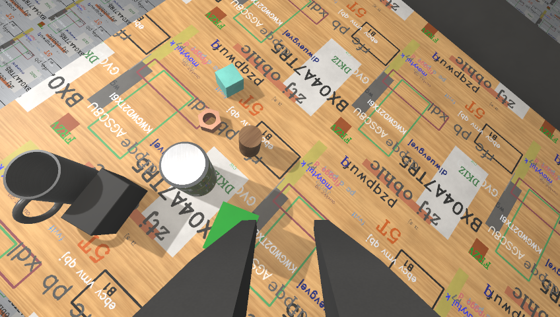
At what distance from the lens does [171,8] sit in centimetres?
54.2

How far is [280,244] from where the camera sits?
17.89 inches

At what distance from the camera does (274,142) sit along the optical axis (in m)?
0.500

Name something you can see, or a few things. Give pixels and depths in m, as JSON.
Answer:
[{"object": "mug", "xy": [39, 177], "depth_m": 0.376}, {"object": "nut", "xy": [207, 115], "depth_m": 0.482}, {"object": "cylinder", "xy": [249, 140], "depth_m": 0.426}, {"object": "block", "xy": [227, 221], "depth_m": 0.366}, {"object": "can", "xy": [187, 169], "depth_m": 0.345}, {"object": "cube", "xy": [229, 80], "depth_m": 0.477}]

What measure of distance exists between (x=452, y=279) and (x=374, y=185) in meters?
0.228

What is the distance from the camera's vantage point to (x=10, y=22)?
4.069 feet

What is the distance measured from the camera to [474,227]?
1.691 ft

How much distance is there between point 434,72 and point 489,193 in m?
0.296

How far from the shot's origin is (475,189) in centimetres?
53.7

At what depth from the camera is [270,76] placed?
535mm

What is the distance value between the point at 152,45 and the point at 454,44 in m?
0.705

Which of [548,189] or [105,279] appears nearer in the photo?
[105,279]

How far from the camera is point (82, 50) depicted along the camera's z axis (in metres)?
1.256

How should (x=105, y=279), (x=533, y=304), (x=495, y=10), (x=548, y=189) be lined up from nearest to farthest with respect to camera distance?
(x=105, y=279) → (x=533, y=304) → (x=495, y=10) → (x=548, y=189)

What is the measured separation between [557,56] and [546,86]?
0.245 feet

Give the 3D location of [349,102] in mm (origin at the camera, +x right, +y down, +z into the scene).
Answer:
(151, -121, 547)

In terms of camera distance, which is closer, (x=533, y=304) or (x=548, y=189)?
(x=533, y=304)

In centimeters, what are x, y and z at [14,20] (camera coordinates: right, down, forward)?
(-131.0, -68.2, 124.5)
